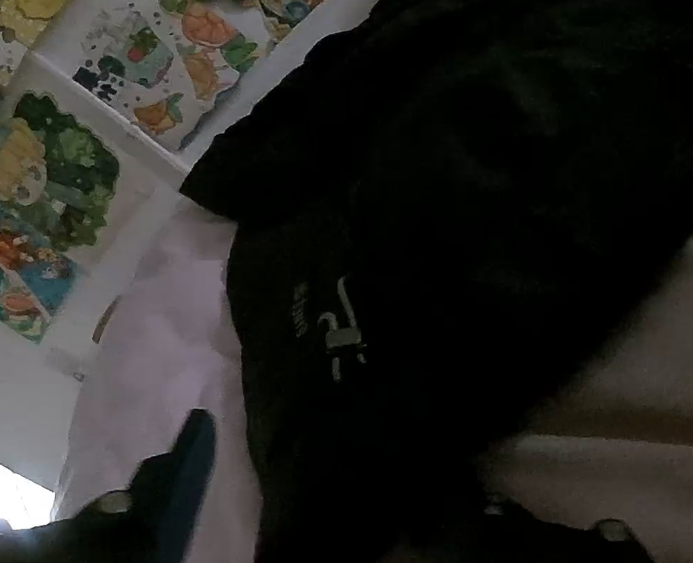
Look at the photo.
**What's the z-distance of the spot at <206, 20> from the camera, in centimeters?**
about 66.8 cm

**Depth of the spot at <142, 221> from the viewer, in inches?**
about 30.9 in

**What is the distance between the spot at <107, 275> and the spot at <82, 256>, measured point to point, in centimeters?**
about 6.8 cm

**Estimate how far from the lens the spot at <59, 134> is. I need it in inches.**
about 25.9 in

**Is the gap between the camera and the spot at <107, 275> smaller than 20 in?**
no

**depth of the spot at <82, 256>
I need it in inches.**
about 30.1 in

